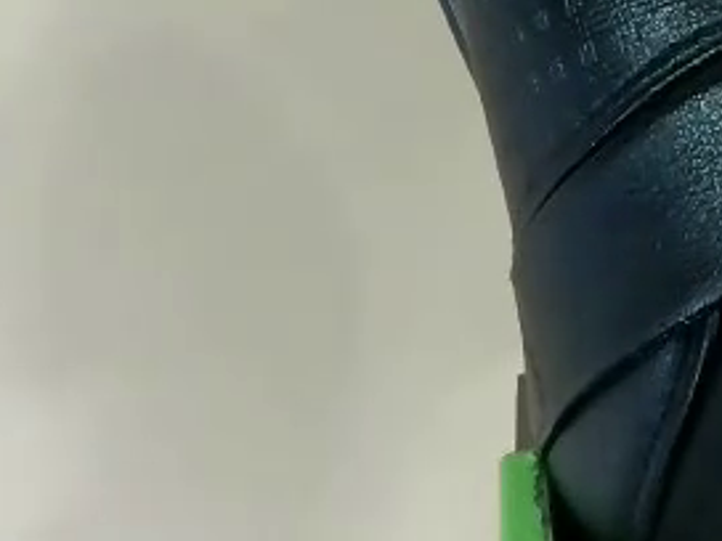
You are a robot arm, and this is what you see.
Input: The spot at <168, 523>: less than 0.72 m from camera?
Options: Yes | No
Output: Yes
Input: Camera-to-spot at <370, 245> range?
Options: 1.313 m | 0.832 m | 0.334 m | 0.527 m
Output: 0.334 m
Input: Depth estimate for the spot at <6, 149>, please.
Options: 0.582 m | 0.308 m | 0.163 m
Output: 0.308 m
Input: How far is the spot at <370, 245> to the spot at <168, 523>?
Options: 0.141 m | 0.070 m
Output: 0.141 m
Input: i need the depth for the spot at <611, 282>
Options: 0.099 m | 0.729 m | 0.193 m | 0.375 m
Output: 0.099 m
